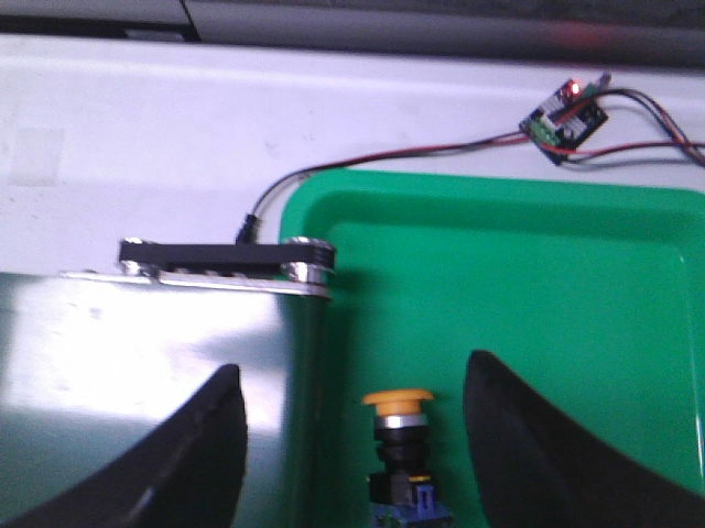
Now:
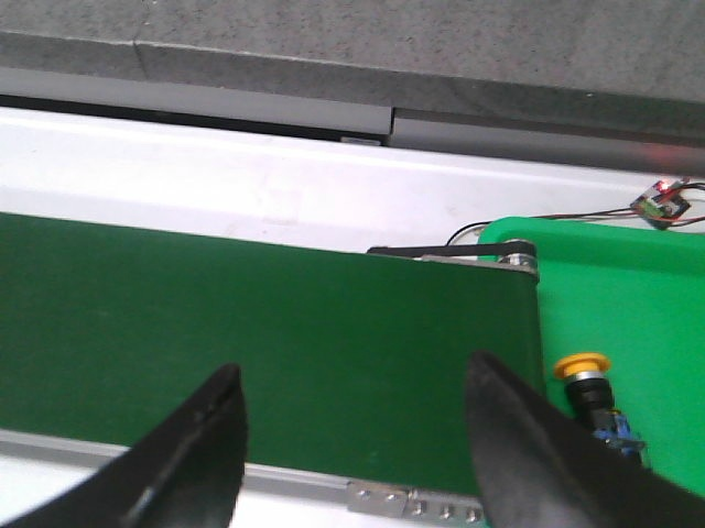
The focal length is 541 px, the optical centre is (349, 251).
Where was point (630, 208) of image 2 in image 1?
[520, 131]
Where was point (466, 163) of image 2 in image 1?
[302, 65]
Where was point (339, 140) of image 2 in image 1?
[124, 35]
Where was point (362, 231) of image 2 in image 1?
[146, 190]
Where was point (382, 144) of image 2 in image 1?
[186, 38]
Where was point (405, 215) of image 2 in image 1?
[207, 160]
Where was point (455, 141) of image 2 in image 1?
[285, 31]
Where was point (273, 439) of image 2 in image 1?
out of view
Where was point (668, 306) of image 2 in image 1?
[544, 282]
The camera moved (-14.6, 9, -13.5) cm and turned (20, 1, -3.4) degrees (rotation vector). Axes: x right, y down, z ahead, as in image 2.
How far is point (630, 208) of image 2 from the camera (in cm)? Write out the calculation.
In image 1: (520, 131)
Lens distortion: small
With the camera's turn undone = (520, 131) rotated by (-20, -1, 3.4) degrees = (509, 332)
Parallax in y = 332 - 208 = 124 px
Pixels from centre = 332 - 251 = 81 px
Depth = (focal length · move down - pixels from centre · move ahead) / parallax = (541 · 9 - 81 · (-13.5)) / 124 = (4869 - (-1093.5)) / 124 = 5962.5 / 124 = 48.1 cm
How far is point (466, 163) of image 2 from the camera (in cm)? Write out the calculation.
In image 1: (302, 65)
Lens distortion: small
With the camera's turn undone = (302, 65) rotated by (-20, -1, 3.4) degrees = (300, 258)
Parallax in x = 300 - 466 = -166 px
Pixels from centre = 300 - 349 = -49 px
Depth = (focal length · move right - pixels from centre · move ahead) / parallax = (541 · (-14.6) - (-49) · (-13.5)) / (-166) = (-7898.6 - 661.5) / (-166) = -8560.1 / (-166) = 51.6 cm
